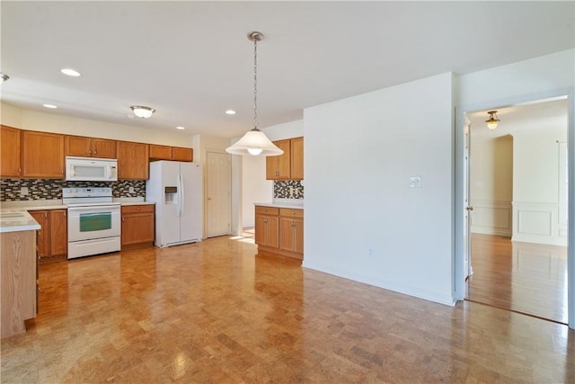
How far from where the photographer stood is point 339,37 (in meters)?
2.20

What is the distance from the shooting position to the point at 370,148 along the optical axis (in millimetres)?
3486

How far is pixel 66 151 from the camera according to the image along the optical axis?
4.65 metres

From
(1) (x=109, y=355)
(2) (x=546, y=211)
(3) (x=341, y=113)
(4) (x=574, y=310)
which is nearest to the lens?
(1) (x=109, y=355)

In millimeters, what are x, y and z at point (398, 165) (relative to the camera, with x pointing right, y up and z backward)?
(1334, 324, -3238)

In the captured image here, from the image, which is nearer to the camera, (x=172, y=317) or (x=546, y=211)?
(x=172, y=317)

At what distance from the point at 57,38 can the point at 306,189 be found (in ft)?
10.5

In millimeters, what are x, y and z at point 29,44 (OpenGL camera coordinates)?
(-2226, 1270, -2322)

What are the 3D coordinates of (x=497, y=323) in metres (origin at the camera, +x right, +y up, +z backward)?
(1.92, -1.20, -2.47)

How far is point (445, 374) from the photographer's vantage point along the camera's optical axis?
180 cm

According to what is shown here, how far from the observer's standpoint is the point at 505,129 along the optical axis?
5688 mm

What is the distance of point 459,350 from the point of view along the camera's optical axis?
6.77 ft

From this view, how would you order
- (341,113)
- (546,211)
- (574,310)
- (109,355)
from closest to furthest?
(109,355)
(574,310)
(341,113)
(546,211)

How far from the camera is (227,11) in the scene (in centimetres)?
187

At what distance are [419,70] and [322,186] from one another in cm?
190

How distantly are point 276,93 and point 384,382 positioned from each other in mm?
3199

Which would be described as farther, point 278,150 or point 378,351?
point 278,150

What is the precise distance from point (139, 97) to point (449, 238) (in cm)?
425

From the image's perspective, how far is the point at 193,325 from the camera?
7.92ft

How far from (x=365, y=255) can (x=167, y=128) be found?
15.4 ft

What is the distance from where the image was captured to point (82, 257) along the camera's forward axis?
462cm

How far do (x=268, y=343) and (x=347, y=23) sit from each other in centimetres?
254
